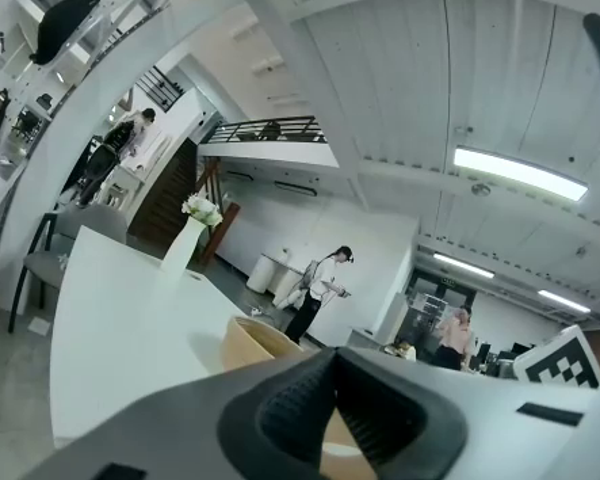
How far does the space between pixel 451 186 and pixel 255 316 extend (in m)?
2.870

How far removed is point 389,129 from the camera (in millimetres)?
2048

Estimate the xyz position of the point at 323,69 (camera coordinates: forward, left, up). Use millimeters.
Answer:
(1750, -180, 1746)

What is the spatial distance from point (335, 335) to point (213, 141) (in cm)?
637.3

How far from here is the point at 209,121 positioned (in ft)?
19.819

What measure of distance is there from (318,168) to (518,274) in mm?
4352

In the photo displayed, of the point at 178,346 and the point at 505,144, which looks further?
the point at 505,144

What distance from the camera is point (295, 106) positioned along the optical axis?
5238mm

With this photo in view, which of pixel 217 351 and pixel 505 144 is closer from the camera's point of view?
pixel 217 351

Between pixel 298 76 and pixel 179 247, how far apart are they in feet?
6.349

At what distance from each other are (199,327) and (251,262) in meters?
4.090

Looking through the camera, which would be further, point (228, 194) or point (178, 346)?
point (228, 194)

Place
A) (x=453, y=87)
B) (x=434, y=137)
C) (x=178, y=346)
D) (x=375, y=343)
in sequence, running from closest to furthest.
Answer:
(x=178, y=346) → (x=453, y=87) → (x=434, y=137) → (x=375, y=343)

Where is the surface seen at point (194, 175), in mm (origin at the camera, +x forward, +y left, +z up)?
(5008, 2750, 1653)

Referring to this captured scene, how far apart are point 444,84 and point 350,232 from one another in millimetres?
2772

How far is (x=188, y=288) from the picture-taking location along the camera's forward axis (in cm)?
73.0

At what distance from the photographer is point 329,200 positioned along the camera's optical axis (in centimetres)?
420.0

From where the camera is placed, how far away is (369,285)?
10.465ft

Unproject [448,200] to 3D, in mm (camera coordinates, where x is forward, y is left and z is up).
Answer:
(2457, -2126, 603)

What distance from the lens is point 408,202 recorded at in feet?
10.145

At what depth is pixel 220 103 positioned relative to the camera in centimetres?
582.4

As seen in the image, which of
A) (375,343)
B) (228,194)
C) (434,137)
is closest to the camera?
(434,137)

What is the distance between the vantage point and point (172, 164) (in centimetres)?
288.7
